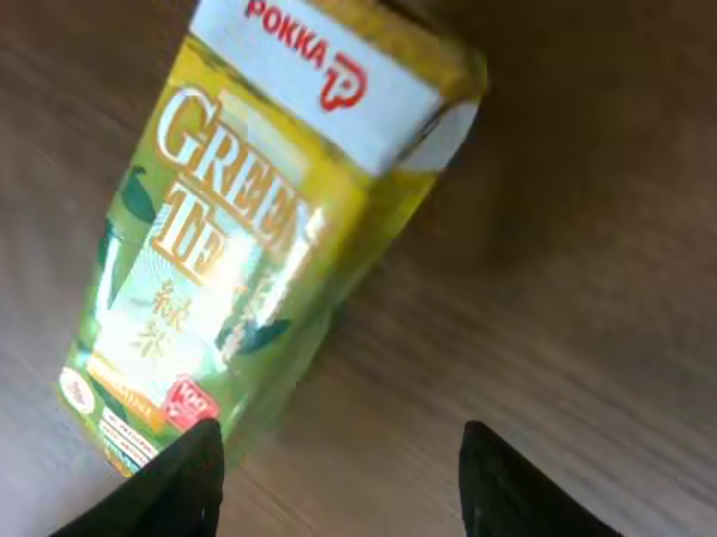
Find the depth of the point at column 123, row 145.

16.9 cm

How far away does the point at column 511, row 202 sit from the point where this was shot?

12.4 cm

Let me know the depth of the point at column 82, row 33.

16.8 cm

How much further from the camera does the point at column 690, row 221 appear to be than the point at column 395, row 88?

2.8 cm

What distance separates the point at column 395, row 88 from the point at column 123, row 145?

12.6 cm

